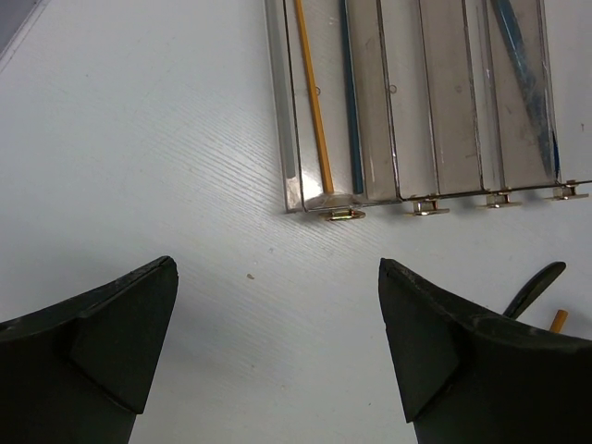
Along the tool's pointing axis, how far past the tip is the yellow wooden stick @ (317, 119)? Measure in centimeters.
approximately 20.5 centimeters
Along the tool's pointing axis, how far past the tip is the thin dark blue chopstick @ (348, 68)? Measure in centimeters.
approximately 25.2 centimeters
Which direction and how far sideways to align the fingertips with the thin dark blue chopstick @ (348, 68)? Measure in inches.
2.4 inches to the right
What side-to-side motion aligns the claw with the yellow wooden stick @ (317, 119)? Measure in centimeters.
3.0 centimeters to the right
